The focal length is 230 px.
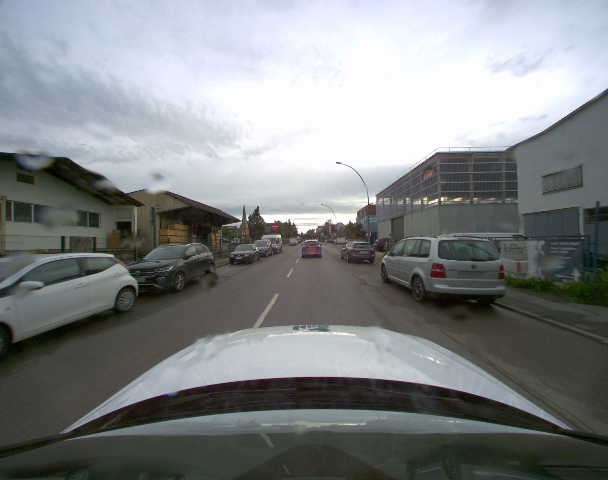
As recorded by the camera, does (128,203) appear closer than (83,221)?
No

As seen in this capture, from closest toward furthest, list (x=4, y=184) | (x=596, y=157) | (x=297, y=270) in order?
(x=297, y=270), (x=4, y=184), (x=596, y=157)

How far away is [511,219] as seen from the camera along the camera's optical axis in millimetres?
28919

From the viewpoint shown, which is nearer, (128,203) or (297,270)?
(297,270)

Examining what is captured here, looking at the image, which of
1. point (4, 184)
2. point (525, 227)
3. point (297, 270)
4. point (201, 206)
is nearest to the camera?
point (297, 270)

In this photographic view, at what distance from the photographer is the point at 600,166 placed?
46.4ft

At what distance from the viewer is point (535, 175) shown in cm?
1815

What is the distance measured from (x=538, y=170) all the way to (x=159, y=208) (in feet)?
114

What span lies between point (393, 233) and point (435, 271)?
4357 cm

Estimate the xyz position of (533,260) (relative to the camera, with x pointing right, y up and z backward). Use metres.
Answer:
(6.61, -0.64, -6.68)

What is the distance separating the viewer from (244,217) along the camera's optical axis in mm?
32049

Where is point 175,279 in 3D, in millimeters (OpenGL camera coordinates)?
(-4267, -1303, -7293)

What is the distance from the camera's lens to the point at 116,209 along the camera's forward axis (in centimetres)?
2031

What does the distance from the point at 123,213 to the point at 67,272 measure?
18.8 m

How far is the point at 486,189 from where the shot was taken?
28896 mm

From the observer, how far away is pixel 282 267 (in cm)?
1299

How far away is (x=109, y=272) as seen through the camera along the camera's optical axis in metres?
4.98

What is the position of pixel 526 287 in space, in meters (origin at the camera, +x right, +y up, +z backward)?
(6.42, -1.43, -6.71)

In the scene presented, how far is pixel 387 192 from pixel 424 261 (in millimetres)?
45415

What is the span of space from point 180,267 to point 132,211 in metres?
16.9

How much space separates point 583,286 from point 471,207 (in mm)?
28222

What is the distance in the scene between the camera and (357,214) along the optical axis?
78.0 metres

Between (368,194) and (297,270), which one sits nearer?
(297,270)
